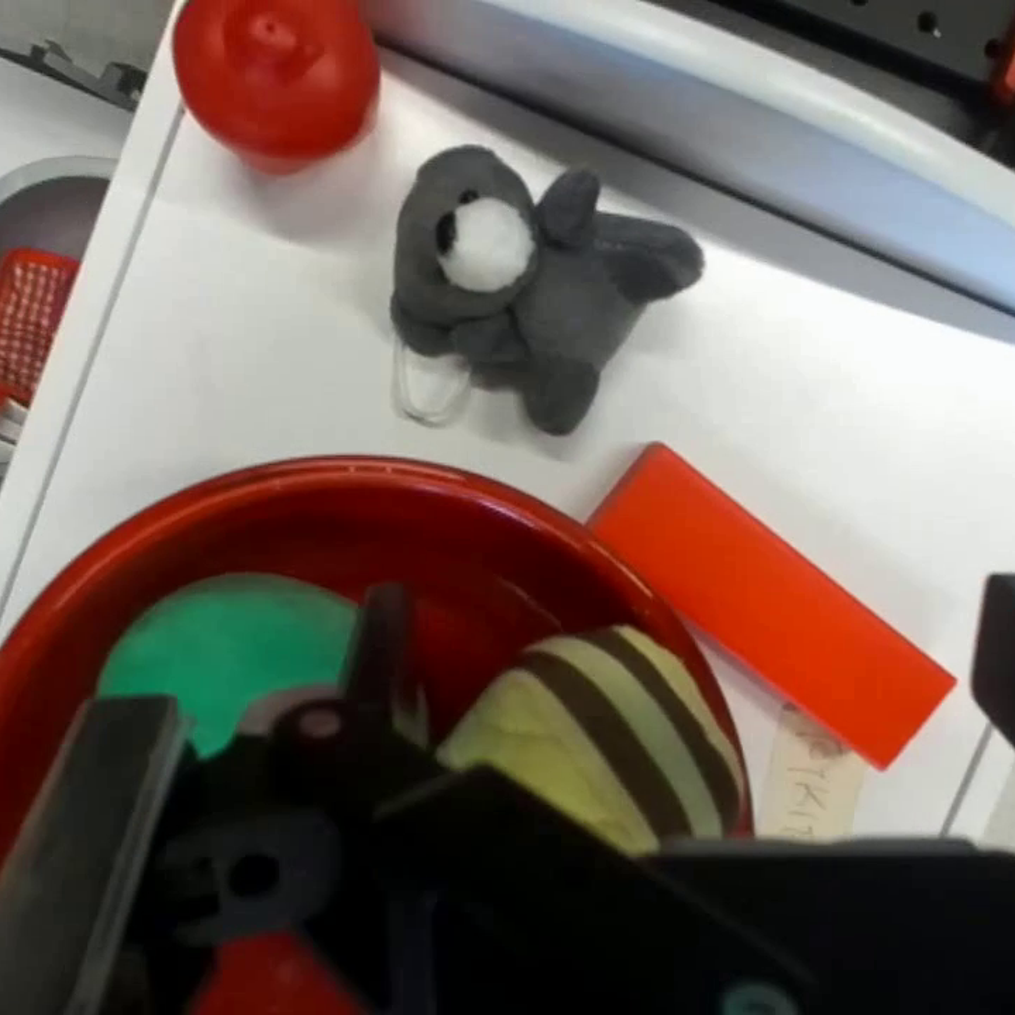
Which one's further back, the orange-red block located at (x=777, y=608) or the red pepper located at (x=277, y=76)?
The orange-red block

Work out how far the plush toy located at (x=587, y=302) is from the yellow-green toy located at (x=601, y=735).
9.4 cm

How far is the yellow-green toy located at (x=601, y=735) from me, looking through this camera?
17.8 cm

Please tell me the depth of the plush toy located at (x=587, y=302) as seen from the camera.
22.1 cm

